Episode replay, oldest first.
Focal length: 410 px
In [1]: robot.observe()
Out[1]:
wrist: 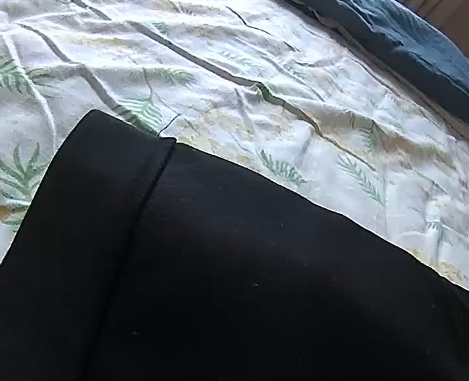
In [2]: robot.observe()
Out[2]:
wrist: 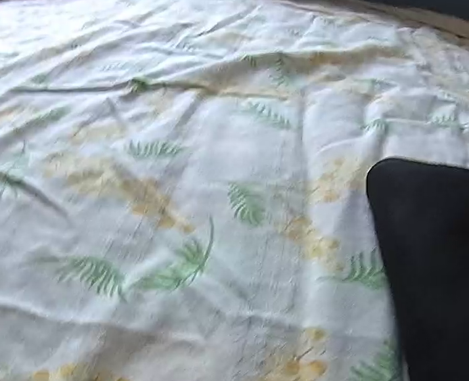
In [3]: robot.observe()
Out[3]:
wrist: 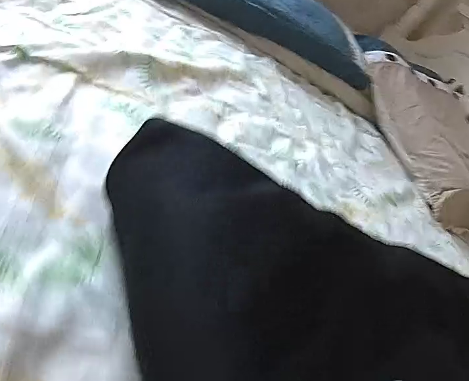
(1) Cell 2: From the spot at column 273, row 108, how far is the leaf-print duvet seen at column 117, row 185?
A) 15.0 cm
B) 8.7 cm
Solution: A) 15.0 cm
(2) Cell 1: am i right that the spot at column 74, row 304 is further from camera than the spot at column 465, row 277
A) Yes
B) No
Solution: B) No
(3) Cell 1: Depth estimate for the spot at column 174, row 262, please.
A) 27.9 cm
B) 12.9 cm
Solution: B) 12.9 cm
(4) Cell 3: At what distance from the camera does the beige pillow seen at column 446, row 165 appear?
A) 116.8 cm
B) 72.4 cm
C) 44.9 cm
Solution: B) 72.4 cm
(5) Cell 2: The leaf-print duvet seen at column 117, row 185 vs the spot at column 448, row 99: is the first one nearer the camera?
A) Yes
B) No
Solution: A) Yes
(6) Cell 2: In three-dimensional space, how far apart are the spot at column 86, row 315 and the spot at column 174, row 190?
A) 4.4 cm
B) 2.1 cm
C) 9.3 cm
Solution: C) 9.3 cm
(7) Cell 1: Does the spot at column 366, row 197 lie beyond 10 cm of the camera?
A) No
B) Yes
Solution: B) Yes
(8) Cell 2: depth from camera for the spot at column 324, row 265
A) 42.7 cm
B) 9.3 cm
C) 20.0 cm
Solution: C) 20.0 cm
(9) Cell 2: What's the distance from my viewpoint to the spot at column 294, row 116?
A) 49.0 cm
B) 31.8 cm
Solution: B) 31.8 cm
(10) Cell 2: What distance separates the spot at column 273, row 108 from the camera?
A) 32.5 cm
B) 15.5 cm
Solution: A) 32.5 cm
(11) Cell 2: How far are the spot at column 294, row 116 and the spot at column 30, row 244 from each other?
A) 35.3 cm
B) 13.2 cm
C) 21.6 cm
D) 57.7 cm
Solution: C) 21.6 cm
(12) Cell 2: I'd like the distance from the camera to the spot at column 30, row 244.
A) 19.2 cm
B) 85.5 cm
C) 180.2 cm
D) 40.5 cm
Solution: A) 19.2 cm
